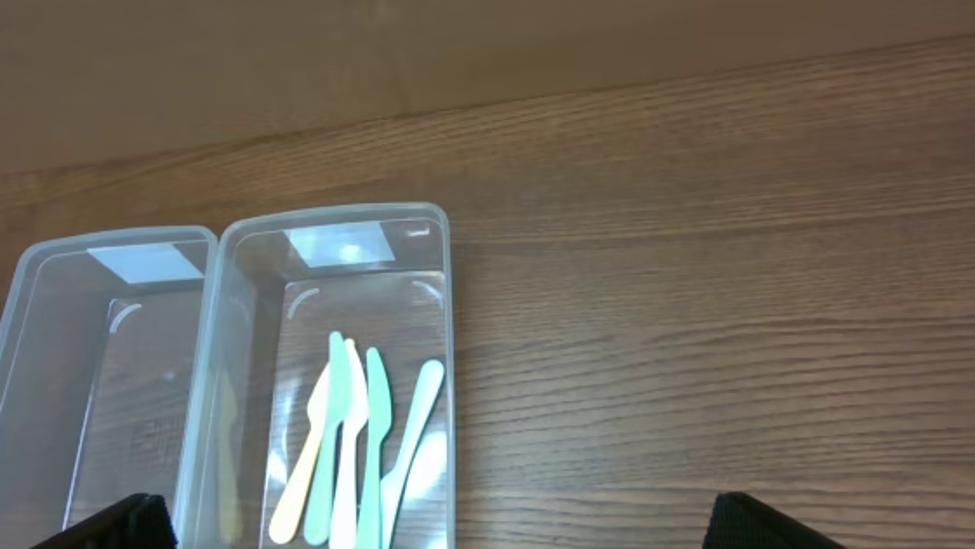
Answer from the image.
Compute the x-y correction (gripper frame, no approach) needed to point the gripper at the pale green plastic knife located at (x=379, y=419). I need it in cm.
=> Left: 4.5 centimeters, then down: 20.7 centimeters
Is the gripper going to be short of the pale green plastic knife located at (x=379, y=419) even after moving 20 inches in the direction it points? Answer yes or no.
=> No
